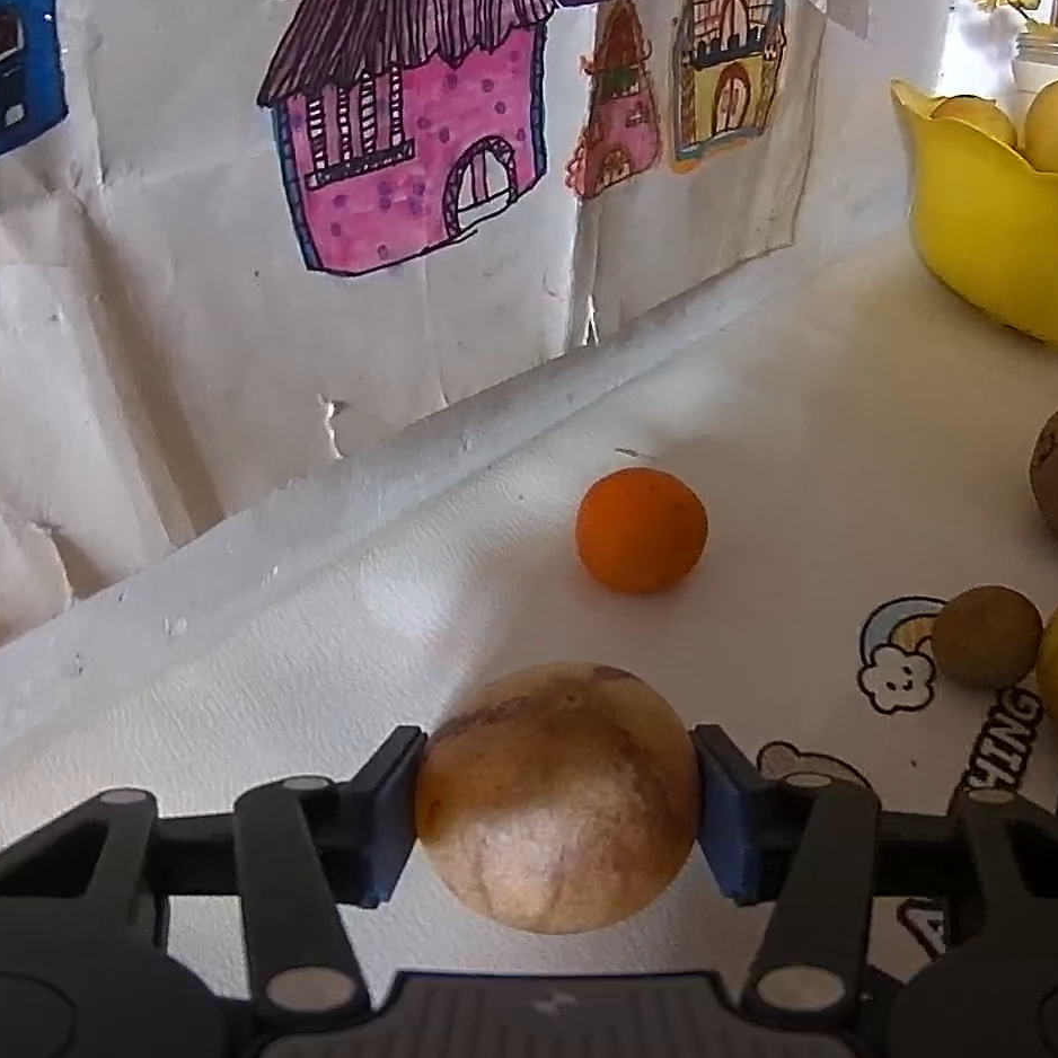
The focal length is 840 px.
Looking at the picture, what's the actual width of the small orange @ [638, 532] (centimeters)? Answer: 3 cm
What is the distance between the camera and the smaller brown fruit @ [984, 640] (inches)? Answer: 7 in
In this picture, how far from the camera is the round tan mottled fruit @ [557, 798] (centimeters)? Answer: 12 cm
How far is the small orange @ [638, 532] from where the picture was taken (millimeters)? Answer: 206 mm
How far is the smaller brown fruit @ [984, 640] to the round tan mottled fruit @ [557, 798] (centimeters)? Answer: 13 cm
